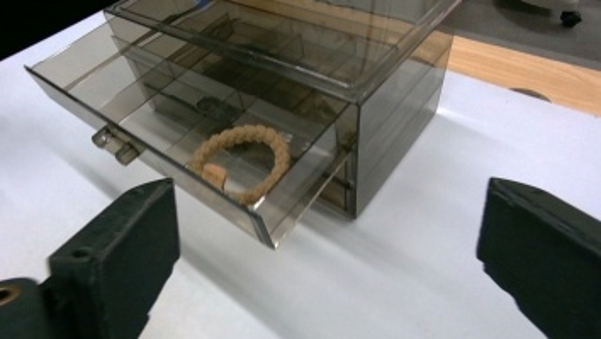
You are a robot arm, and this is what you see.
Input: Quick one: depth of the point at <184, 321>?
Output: It's about 22.5 centimeters away.
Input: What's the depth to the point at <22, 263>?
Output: It's about 26.3 centimeters away.
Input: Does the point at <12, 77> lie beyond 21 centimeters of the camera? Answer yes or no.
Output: yes
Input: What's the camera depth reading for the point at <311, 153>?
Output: That's 17.4 centimeters.
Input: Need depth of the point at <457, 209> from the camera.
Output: About 26.0 centimeters from the camera.
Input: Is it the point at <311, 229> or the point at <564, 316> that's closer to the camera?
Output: the point at <564, 316>
